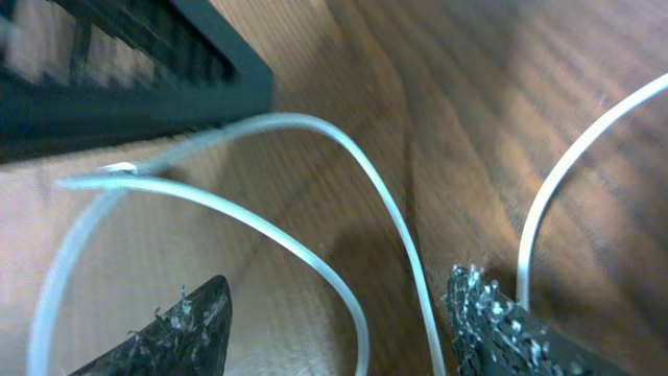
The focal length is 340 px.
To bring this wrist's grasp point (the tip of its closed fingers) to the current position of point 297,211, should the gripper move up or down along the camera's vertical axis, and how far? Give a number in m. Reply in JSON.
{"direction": "up", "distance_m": 0.025}

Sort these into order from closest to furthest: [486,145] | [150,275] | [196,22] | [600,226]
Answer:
[196,22] < [600,226] < [486,145] < [150,275]

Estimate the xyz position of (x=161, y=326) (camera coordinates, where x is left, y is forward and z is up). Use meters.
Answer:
(0.035, 0.069, -0.029)

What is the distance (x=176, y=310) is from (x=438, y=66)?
0.134 meters

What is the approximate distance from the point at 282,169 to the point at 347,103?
0.041 meters

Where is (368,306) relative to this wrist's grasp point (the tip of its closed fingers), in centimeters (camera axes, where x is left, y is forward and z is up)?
(-1.3, 2.3, -0.7)

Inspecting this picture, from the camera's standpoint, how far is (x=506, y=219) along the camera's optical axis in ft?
0.377

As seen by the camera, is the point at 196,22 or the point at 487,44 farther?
the point at 487,44

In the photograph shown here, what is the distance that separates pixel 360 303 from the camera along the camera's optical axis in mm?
119

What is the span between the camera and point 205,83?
0.273 feet

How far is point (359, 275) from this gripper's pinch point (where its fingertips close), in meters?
0.030

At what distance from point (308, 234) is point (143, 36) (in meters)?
0.085

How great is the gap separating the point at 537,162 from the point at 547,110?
22 millimetres

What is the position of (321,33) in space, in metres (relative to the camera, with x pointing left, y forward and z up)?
(0.005, 0.174, 0.079)

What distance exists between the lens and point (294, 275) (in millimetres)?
129

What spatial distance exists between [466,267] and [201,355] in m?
0.084

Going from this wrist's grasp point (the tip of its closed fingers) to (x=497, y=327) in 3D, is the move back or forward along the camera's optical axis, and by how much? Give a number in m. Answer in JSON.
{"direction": "back", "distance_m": 0.024}

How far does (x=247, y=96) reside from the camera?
9.2 cm

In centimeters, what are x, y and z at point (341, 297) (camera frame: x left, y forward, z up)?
(-0.4, 12.1, -4.0)

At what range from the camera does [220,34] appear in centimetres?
8.4

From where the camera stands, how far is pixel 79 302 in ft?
0.508

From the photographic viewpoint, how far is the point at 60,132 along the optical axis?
56mm

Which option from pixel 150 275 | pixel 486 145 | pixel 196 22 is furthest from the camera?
pixel 150 275

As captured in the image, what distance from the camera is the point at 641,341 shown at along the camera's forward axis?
9.3 cm

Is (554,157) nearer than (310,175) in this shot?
Yes

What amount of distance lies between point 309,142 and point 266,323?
7.6 centimetres
